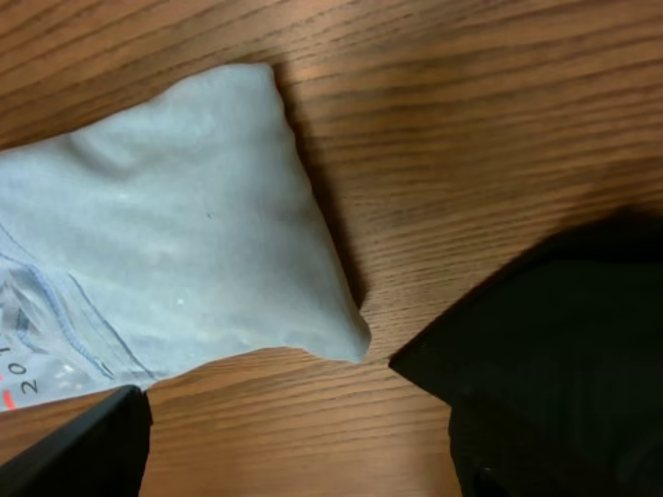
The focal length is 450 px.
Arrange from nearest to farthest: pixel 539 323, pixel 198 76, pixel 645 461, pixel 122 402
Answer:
pixel 122 402 < pixel 198 76 < pixel 539 323 < pixel 645 461

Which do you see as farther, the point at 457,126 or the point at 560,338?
the point at 560,338

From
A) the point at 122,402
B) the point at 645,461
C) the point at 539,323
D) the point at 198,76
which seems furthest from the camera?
the point at 645,461

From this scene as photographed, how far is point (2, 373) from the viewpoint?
292mm

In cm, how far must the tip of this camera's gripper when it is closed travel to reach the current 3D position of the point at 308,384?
18.9

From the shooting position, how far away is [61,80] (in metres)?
0.203

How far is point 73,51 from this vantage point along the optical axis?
197 mm

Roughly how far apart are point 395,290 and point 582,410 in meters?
0.127

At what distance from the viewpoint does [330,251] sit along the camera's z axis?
0.702ft

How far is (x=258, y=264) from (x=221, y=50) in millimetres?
96

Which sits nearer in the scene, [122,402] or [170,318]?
[122,402]

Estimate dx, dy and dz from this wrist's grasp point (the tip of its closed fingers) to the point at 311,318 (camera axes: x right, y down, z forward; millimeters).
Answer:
(-2, -1, 118)

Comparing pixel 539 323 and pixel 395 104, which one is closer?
pixel 395 104

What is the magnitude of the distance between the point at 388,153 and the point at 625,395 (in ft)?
0.602

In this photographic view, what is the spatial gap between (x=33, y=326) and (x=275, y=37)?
212 mm

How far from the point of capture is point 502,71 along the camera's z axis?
189mm

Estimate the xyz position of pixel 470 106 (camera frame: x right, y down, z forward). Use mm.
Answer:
(59, -61, 196)

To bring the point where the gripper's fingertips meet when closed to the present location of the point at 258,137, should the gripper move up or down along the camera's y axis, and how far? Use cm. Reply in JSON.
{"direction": "up", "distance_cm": 8.3}

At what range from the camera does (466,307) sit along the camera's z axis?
24.1 centimetres

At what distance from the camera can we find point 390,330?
253 millimetres

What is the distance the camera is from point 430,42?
186 mm

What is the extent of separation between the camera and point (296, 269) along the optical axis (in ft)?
0.680

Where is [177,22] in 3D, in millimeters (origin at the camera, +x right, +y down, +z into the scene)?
(-67, -98, 189)

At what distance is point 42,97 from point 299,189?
0.135 m

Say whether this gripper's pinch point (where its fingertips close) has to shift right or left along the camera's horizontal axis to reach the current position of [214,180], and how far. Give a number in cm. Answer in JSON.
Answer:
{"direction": "left", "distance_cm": 4.5}

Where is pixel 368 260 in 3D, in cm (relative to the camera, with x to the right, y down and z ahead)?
(1.9, 0.6, 23.4)
